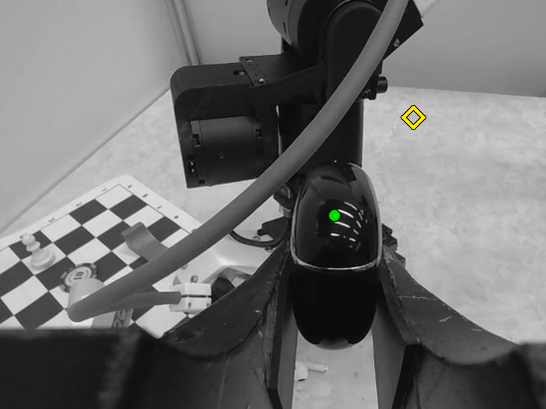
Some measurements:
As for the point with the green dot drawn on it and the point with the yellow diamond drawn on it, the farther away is the point with the yellow diamond drawn on it.
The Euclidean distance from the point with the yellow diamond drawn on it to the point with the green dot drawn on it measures 61.5 cm.
